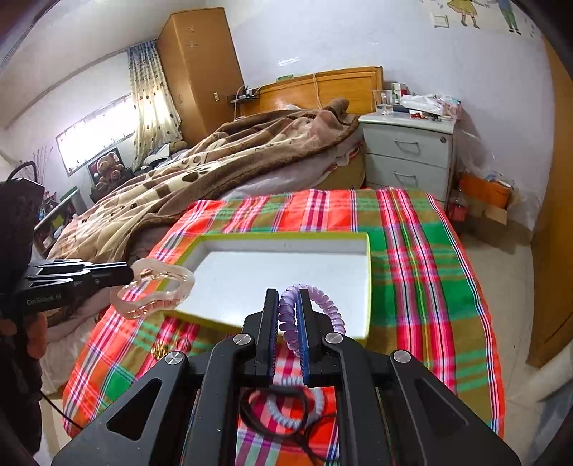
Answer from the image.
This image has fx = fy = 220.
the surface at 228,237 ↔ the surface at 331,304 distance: 25.6 cm.
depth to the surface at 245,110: 186.6 cm.
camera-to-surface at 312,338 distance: 8.0 cm.
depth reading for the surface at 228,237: 35.3 cm.
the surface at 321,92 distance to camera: 121.4 cm.
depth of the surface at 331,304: 13.3 cm.
